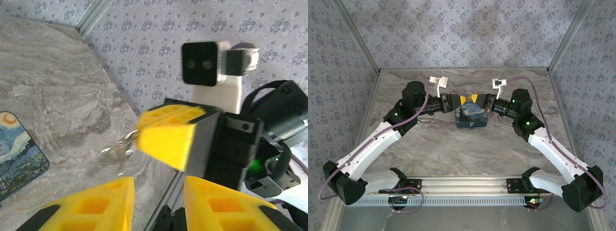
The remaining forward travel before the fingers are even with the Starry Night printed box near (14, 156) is 17.4 cm.
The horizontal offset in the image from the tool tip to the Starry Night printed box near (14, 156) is 23.4 cm left.
